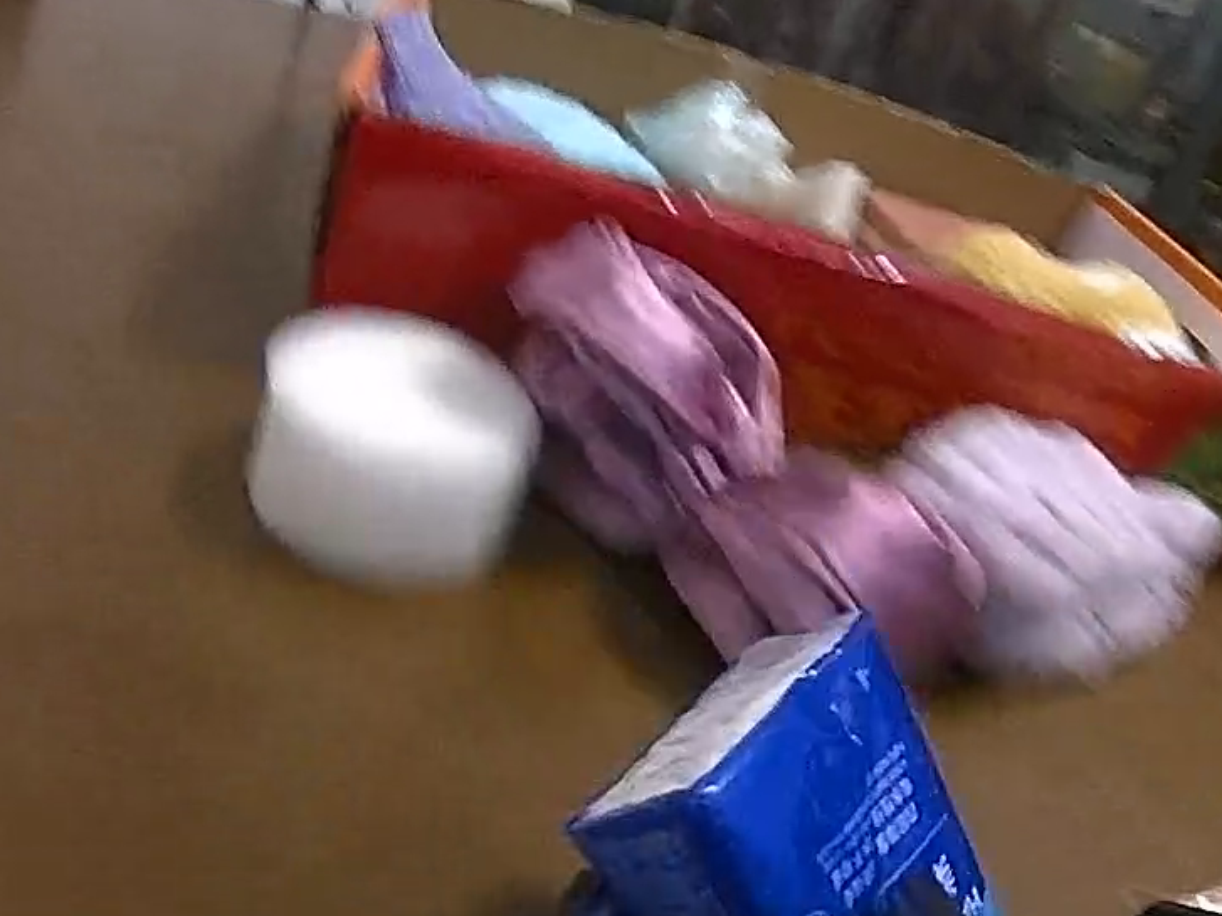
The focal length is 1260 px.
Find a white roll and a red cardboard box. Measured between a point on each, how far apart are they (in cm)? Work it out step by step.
White roll: pixel (390, 466), depth ≈ 23.8 cm
Red cardboard box: pixel (427, 222), depth ≈ 28.8 cm
Difference across the image ≈ 6.6 cm
Depth difference = 28.8 − 23.8 = 5.0 cm
Distance = √(difference across the image² + depth difference²) = √(6.6² + 5.0²) = 8.3 cm
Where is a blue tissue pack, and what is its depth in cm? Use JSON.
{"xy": [763, 844], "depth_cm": 13.0}
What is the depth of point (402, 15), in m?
0.334
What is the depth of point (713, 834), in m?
0.126
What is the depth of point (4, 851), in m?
0.166
